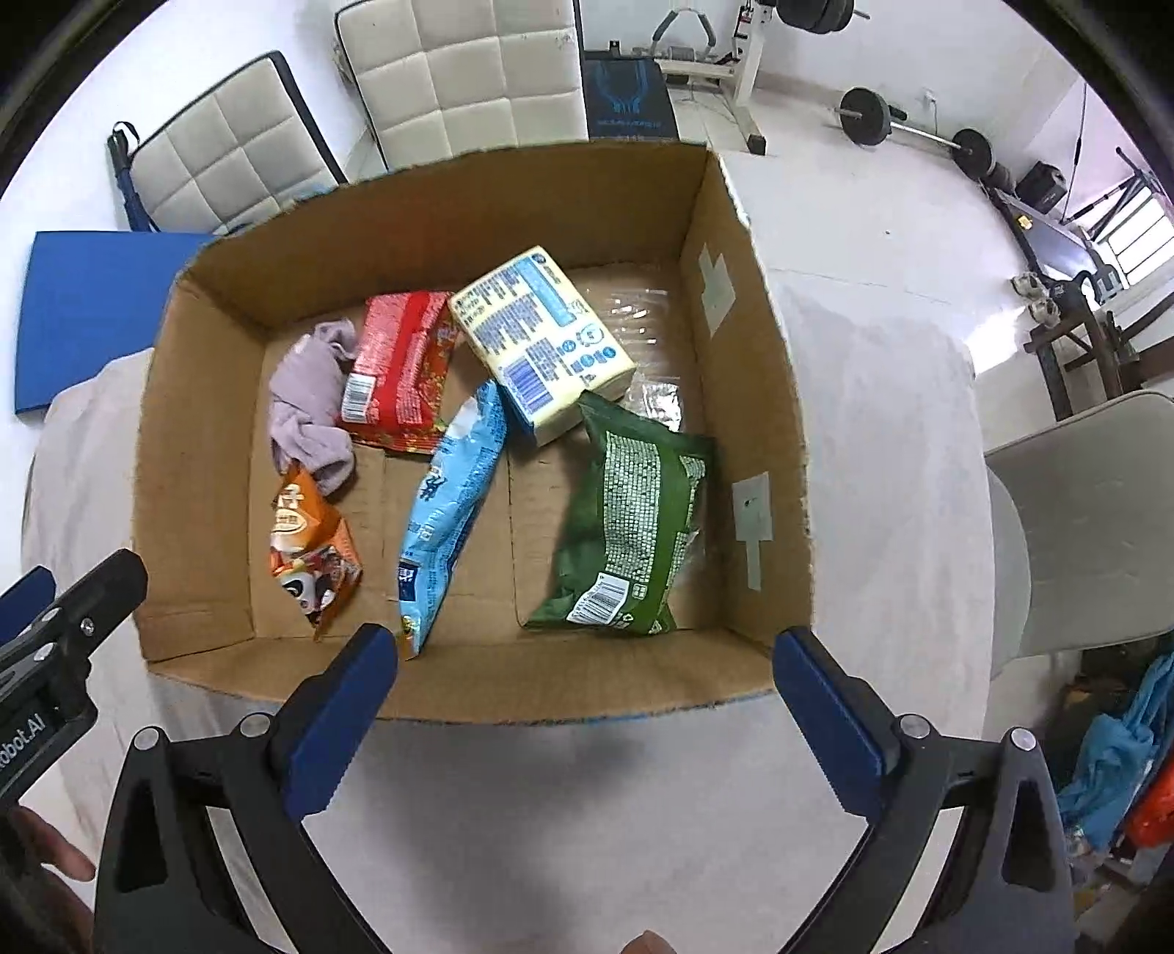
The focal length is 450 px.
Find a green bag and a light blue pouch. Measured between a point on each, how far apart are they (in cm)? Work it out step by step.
Green bag: at (629, 528), depth ≈ 18.9 cm
Light blue pouch: at (446, 505), depth ≈ 20.4 cm
Difference in the image plane ≈ 8.4 cm
Depth difference = 20.4 - 18.9 = 1.5 cm
Total distance = √(difference in the image plane² + depth difference²) = √(8.4² + 1.5²) = 8.5 cm
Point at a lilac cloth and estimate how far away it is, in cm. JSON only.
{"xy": [307, 382], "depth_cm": 21.2}
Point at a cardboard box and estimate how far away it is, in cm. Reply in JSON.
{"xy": [621, 213], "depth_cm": 20.6}
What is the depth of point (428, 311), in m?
0.220
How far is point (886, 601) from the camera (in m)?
0.256
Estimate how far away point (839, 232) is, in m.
1.044
